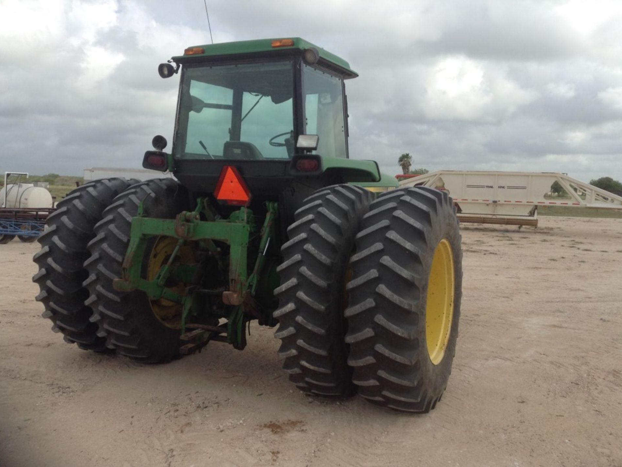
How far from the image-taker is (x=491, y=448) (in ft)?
11.3

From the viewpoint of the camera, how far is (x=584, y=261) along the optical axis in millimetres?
12963

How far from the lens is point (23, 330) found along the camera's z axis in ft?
19.5

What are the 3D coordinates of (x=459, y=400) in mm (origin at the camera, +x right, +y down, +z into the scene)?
(1147, 1286, 4235)

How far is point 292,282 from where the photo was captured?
11.6 feet

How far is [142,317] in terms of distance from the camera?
4.52 m

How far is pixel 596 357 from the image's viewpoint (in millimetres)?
5372

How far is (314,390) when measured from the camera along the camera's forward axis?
3.81 m

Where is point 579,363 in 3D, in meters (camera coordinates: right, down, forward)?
(2.54, 1.22, 5.20)

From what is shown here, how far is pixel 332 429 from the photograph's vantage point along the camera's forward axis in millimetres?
3682

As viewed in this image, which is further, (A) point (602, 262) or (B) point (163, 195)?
(A) point (602, 262)

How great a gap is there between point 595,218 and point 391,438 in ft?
108

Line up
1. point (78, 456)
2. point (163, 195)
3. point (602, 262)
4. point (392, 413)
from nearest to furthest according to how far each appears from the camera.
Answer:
1. point (78, 456)
2. point (392, 413)
3. point (163, 195)
4. point (602, 262)

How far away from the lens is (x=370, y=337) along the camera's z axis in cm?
345

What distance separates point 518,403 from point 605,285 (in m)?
6.48

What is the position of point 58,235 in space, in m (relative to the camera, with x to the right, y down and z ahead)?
(-2.11, 0.02, 4.60)

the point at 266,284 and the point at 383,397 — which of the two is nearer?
the point at 383,397

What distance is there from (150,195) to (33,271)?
7.36 m

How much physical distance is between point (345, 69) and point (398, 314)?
2.72 metres

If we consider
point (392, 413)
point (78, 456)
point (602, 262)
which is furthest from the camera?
point (602, 262)

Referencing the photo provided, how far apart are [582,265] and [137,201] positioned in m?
10.7

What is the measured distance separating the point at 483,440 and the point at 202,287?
8.29 ft

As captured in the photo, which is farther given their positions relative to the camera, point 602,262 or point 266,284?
point 602,262
